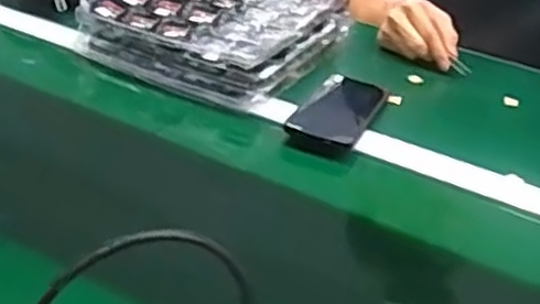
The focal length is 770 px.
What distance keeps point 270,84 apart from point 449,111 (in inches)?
8.62

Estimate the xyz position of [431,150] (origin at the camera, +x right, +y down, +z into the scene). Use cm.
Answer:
(17.2, -0.2, 83.1)

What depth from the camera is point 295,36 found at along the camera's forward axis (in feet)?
2.942

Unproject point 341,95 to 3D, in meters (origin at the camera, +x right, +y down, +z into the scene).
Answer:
(0.082, -0.066, 0.891)

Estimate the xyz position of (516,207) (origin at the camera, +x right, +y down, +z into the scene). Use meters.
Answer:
(0.241, 0.054, 0.769)

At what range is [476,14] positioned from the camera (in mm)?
1150

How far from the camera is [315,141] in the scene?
82.9 centimetres

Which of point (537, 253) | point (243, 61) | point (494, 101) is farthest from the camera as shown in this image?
point (494, 101)

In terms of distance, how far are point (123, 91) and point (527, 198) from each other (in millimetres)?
471

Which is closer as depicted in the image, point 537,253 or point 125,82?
point 537,253

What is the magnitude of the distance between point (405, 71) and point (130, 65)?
1.157 ft

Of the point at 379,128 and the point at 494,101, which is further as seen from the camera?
the point at 494,101

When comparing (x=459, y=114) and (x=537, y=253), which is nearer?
(x=537, y=253)

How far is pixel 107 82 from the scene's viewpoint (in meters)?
0.960

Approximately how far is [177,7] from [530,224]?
494 mm

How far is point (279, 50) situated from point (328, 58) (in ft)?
0.453

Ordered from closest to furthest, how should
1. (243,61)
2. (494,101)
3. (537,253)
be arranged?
(537,253), (243,61), (494,101)

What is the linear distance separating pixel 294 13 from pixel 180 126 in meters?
0.220

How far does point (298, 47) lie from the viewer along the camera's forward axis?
90.7 cm

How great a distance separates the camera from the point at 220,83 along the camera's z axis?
0.880 meters

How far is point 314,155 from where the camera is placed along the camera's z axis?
32.86 inches

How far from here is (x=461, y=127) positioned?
87.9 cm

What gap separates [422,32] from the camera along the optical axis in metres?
0.982
